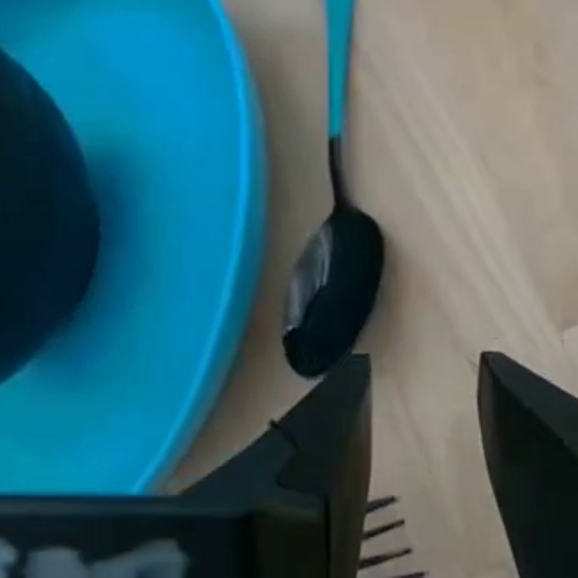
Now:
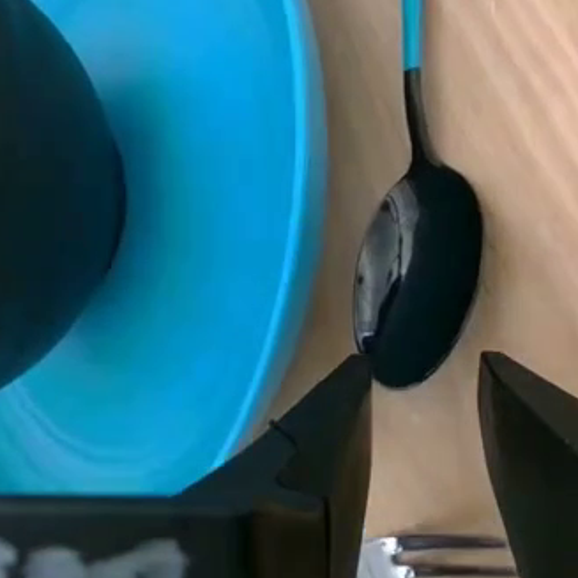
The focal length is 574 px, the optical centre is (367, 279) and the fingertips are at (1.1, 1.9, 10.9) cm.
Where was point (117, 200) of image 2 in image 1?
[92, 244]
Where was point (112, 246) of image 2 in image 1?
[84, 283]
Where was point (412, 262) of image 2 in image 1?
[324, 277]
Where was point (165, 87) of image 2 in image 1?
[139, 154]
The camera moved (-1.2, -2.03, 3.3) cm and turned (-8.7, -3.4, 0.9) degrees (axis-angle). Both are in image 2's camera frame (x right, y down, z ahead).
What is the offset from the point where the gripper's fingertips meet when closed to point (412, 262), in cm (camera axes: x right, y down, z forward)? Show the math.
Same point in image 1: (324, 277)
Lens distortion: small
Without the rotation = (324, 277) rotated by (8.7, 3.4, -0.9) degrees = (357, 190)
Parallax in y = 190 − 262 = -72 px
Pixels from centre = 190 − 279 = -89 px
Depth = (focal length × move down − pixels from centre × move ahead) / parallax = (574 × (-2.03) − (-89) × 3.3) / (-72) = (-1165.22 − (-293.7)) / (-72) = -871.52 / (-72) = 12.1 cm
Right of the camera = (x − centre x) × depth / focal length = (412 − 367) × 12.1 / 574 = 0.9 cm
Down from the camera = (y − centre y) × depth / focal length = (262 − 279) × 12.1 / 574 = -0.4 cm
Offset = (right, down, depth) − fingertips = (0.9, -0.4, 12.1) − (1.1, 1.9, 10.9) = (-0.2, -2.3, 1.2) cm
Between the fingers? no
